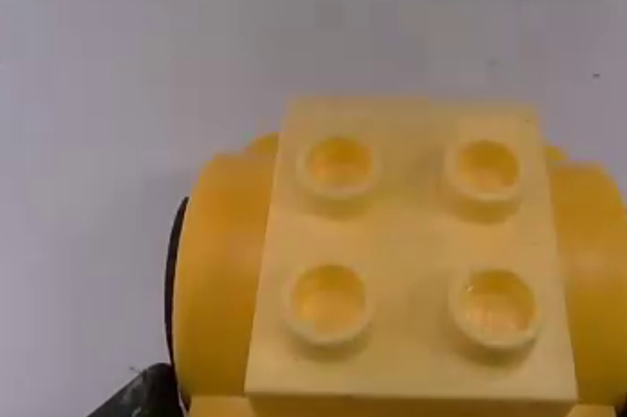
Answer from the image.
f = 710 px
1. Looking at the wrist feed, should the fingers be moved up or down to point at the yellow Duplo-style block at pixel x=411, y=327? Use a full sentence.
Per the wrist feed, pointing the jaws at the yellow Duplo-style block at pixel x=411, y=327 needs a move up.
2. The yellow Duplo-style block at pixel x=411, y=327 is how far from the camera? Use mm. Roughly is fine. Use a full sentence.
The scene depth at the yellow Duplo-style block at pixel x=411, y=327 is 67 mm.
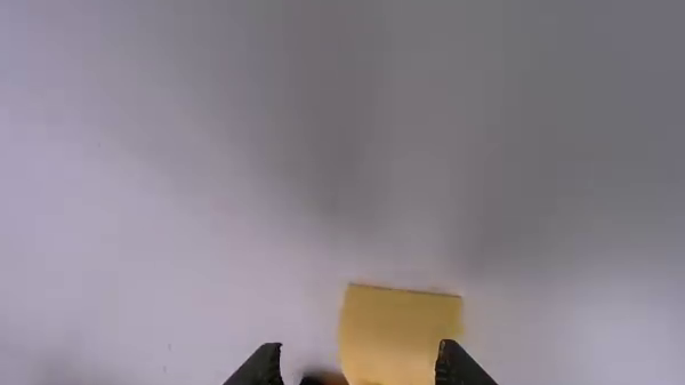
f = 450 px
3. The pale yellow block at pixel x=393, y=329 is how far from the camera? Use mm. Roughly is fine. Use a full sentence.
The scene depth at the pale yellow block at pixel x=393, y=329 is 114 mm.
